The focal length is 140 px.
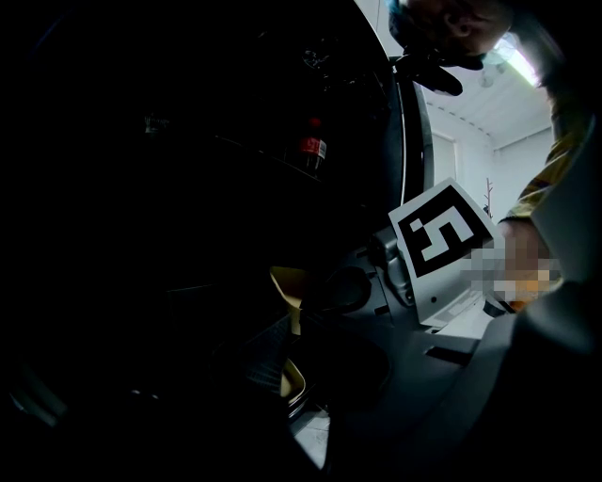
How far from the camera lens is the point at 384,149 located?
0.190 metres

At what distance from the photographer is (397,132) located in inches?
6.69

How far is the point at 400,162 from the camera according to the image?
0.577 ft
